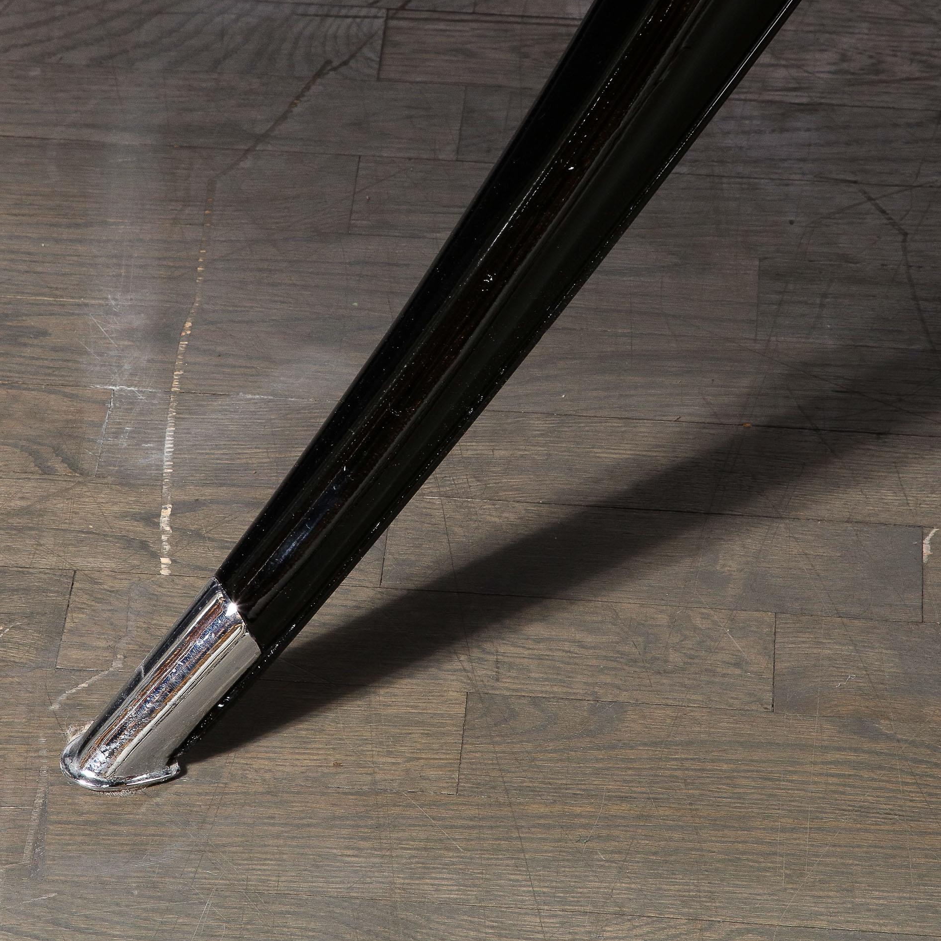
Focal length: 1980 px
Operator: How long would a straight line from the gray wooden plank at pixel (655, 558) to the polished chrome sabot at pixel (164, 700) be? Report lengths in centimetres. Reply in plain English.
Robot: They're about 28.7 cm apart.
Operator: what is distance of the spot at (592, 226) to the camera
Report lengths in centimetres. Reply in plain English.
Robot: Approximately 90.4 cm.
Operator: the depth at the polished chrome sabot? Report lengths in centimetres. Reply in plain English.
Robot: 103.3 cm, roughly.
Operator: Give the depth of the gray wooden plank at pixel (655, 558) relative to the camera. Report lengths in centimetres. Reply in plain English.
Robot: Close to 112.6 cm.
Operator: Tell me the distance between the camera and the spot at (306, 152). Report lengths in centimetres. Reply in plain English.
Robot: Around 126.0 cm.
Operator: Could you check if the spot at (607, 310) is closer to the camera than 270 cm? Yes or no?
Robot: yes
Operator: Checking: how far is the spot at (556, 218) from my camera right now? Report lengths in centimetres. Reply in plain English.
Robot: Looks like 89.7 cm.
Operator: The spot at (306, 152) from the spot at (607, 310), distance? Report lengths in centimetres. Reply in plain English.
Robot: Straight line: 21.9 cm.
